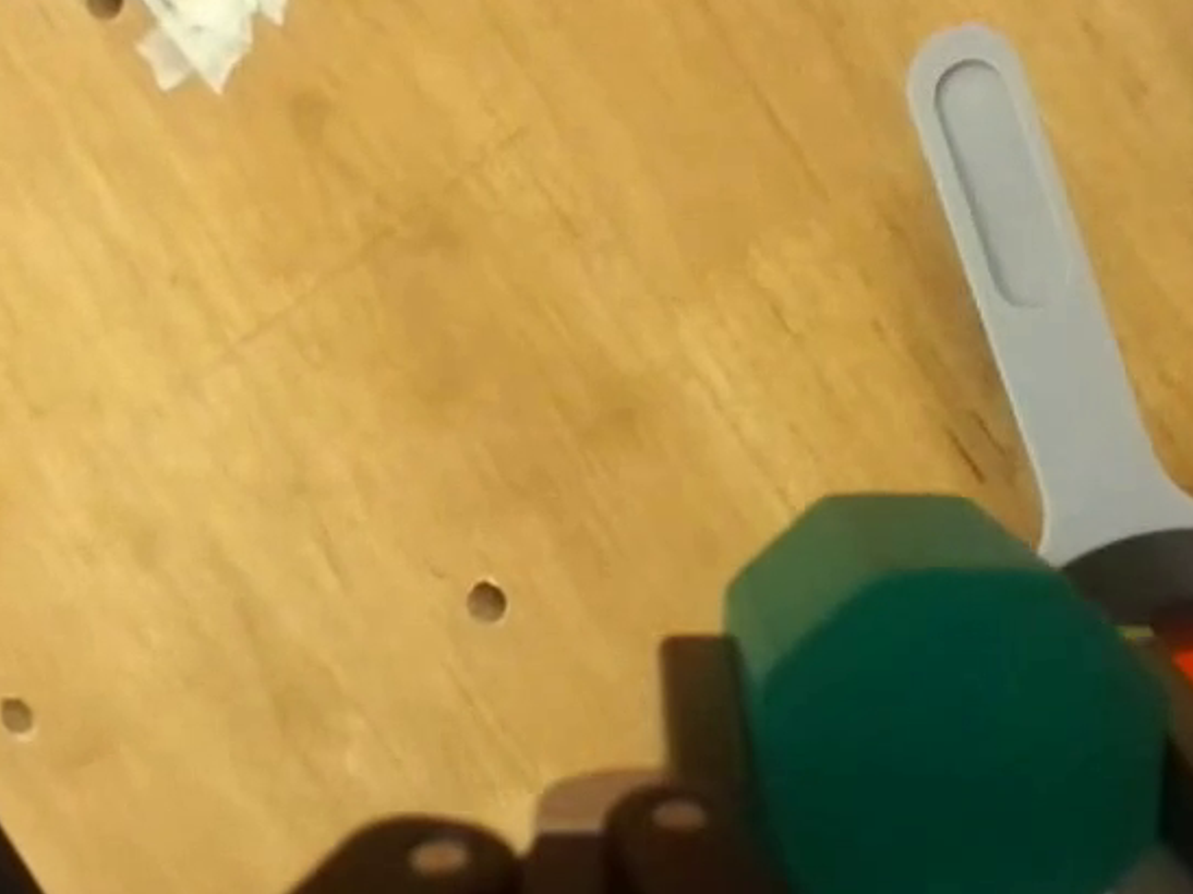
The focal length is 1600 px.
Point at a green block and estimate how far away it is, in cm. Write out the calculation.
Position in the image: (945, 757)
Opposite edges: (749, 726), (1167, 726)
Span in the image = 1167 - 749 = 418 px
Actual span ≈ 3.8 cm
Depth = focal length * actual span / span in the image = 1600 * 3.8 / 418 = 14.5 cm
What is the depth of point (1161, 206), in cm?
30.4
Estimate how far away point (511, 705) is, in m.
0.362
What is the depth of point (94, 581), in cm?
38.6
